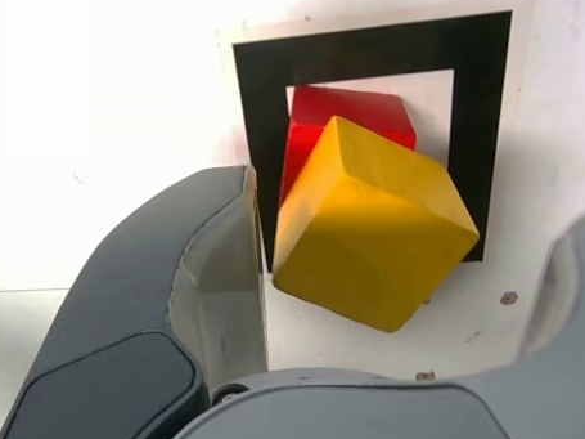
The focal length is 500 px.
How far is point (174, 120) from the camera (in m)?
0.20
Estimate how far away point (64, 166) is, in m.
0.22
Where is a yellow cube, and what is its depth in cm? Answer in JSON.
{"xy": [374, 227], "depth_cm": 12.7}
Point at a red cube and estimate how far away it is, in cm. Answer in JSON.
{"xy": [379, 113], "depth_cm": 17.1}
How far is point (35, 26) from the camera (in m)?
0.19
